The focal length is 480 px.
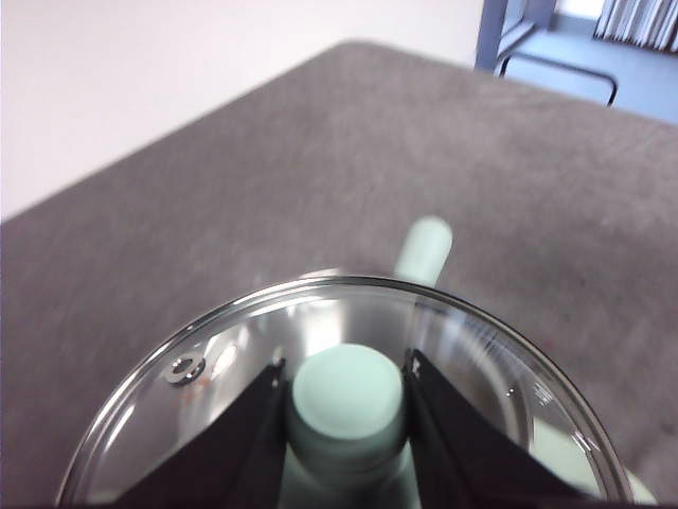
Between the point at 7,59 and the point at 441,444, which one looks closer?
the point at 441,444

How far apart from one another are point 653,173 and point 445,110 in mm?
276

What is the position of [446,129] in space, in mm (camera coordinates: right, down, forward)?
(136, -171, 659)

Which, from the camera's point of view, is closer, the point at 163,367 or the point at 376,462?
the point at 376,462

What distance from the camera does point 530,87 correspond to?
749mm

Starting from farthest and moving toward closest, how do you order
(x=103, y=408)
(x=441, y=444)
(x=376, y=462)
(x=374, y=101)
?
1. (x=374, y=101)
2. (x=103, y=408)
3. (x=376, y=462)
4. (x=441, y=444)

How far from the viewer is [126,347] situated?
1.331 ft

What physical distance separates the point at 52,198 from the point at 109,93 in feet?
0.449

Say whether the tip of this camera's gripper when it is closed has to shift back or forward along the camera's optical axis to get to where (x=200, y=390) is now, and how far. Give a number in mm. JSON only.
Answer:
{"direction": "forward", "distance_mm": 40}

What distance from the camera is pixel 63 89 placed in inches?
20.28

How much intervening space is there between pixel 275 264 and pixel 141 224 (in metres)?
0.160

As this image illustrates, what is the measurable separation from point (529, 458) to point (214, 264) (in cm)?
43.1

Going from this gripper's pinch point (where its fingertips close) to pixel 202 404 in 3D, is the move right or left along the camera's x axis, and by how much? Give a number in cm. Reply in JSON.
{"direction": "left", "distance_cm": 4.9}

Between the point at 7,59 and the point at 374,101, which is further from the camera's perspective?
the point at 374,101

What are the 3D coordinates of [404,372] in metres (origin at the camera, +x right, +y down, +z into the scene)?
(0.013, 0.028, 0.114)

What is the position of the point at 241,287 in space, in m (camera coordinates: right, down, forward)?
(-0.100, 0.031, 0.453)

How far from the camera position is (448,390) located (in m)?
0.098

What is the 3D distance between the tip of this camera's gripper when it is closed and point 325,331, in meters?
0.061

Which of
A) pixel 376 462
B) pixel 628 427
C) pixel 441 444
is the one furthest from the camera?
pixel 628 427

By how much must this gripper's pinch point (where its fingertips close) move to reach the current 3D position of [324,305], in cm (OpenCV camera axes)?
(-1.0, -1.0, 6.5)

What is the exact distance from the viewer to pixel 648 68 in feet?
9.142

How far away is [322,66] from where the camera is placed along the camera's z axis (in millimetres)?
801

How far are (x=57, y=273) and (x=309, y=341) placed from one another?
0.389 m

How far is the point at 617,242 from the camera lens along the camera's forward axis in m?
0.502

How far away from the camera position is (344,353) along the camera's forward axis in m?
0.118

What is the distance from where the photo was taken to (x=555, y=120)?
677mm

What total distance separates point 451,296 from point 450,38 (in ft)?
4.140
